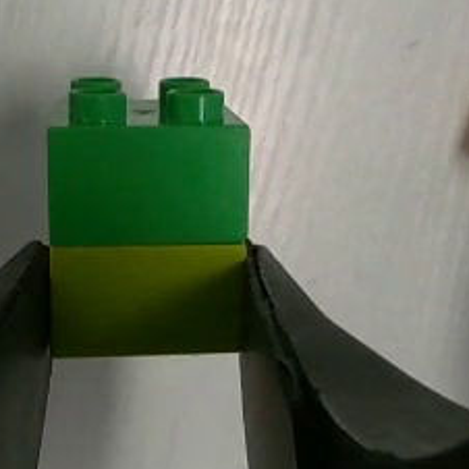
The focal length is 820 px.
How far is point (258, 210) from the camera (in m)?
0.20
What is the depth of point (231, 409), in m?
0.21
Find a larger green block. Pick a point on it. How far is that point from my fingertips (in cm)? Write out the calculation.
Where the fingertips would meet: at (148, 264), depth ≈ 14.9 cm
Larger green block: at (144, 171), depth ≈ 12.5 cm
Ahead = object depth − fingertip depth = 12.5 − 14.9 = -2.4 cm
Right of the fingertips ≈ 0.0 cm
Down from the fingertips ≈ -1.7 cm
Distance = √(ahead² + right² + down²) = √((-2.4)² + 0.0² + (-1.7)²) = 2.9 cm
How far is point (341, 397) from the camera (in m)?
0.08
